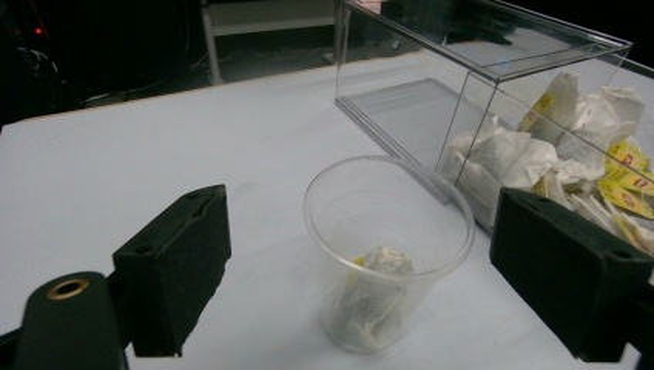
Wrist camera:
the spot at [167, 151] z distance from camera (centimetres):
31
estimated depth of the spot at [306, 94] (centimetres):
40
the spot at [431, 252] observed depth (centimetres):
16
camera distance difference the spot at [451, 162] vs the spot at [498, 119] (centimetres):
4
farther from camera (the spot at [30, 37] vs the spot at [267, 77]):
spot at [30, 37]
3D dist the spot at [267, 77] to the spot at [451, 162] (centimetres):
27
